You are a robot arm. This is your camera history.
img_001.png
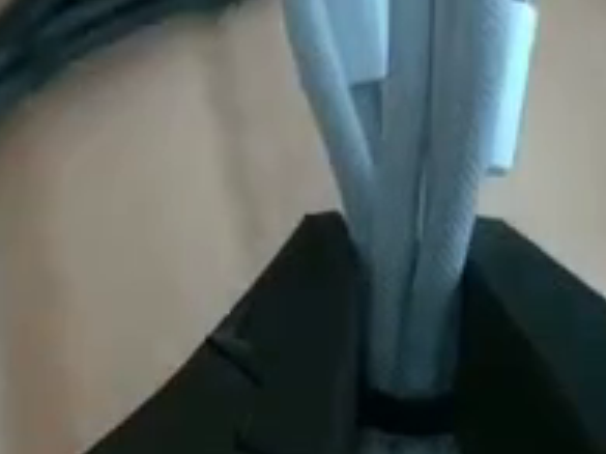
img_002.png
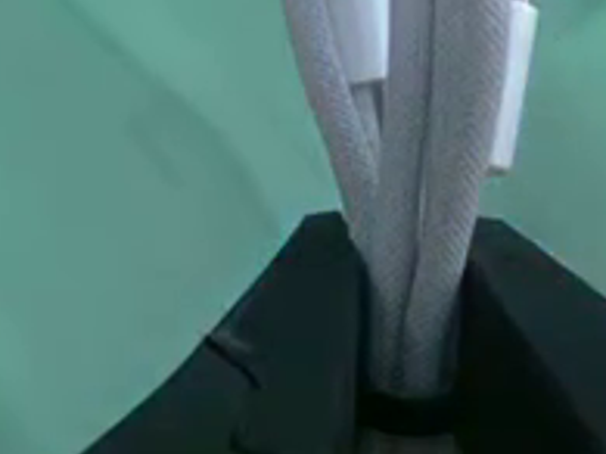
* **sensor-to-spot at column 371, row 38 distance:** 96 millimetres.
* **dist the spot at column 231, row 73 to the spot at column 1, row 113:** 51 millimetres.
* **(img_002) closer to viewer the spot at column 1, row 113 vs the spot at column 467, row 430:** The spot at column 467, row 430.
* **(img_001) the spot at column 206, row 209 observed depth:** 172 millimetres.
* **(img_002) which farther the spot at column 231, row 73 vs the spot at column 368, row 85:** The spot at column 231, row 73.
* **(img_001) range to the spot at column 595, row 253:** 195 millimetres.
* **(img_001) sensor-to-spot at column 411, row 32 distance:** 93 millimetres.
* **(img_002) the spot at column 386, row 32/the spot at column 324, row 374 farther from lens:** The spot at column 386, row 32.
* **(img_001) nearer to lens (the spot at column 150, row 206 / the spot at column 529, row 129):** The spot at column 150, row 206.
